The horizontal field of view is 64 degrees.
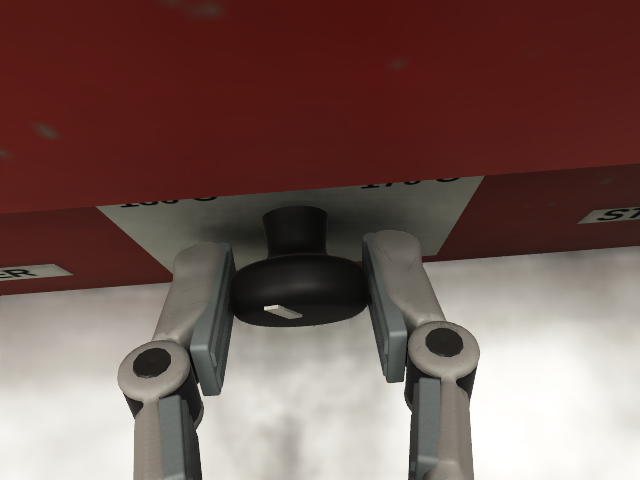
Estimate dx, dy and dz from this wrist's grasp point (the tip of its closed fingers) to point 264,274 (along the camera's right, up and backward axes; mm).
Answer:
(-7, 4, 15)

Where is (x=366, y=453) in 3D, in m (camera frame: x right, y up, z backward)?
(0.014, -0.065, -0.157)

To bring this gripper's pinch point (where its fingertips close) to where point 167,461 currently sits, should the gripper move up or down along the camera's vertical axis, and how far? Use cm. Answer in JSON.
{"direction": "down", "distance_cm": 2.2}

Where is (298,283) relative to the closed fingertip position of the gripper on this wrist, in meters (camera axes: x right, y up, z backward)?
(0.000, 0.003, 0.018)

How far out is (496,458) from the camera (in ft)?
0.509

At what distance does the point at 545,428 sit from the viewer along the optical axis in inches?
6.20

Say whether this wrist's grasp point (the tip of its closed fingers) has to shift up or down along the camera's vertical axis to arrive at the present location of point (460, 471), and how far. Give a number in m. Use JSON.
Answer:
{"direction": "down", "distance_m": 0.023}

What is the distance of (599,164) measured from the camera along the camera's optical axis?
6.3 centimetres

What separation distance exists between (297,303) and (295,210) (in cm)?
2.3

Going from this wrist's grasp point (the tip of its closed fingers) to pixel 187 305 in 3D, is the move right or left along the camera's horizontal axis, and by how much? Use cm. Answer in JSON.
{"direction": "left", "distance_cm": 2.2}

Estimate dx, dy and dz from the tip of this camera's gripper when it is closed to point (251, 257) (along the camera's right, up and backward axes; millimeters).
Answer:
(-16, 6, -32)

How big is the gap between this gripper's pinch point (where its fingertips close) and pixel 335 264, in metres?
0.017

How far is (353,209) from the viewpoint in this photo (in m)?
0.122

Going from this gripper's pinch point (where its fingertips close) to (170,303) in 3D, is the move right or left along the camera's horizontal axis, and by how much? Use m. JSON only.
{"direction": "left", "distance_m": 0.026}

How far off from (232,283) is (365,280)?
29 millimetres

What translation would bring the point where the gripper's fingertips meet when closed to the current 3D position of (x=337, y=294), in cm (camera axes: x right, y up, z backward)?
(0.8, 0.0, 1.5)

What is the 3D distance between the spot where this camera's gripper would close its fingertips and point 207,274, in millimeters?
22

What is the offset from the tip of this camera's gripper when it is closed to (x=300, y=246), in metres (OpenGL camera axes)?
(0.000, 0.010, 0.006)

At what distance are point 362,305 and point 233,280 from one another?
0.029 meters

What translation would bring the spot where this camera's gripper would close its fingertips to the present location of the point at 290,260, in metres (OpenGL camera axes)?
(-0.001, 0.007, 0.016)
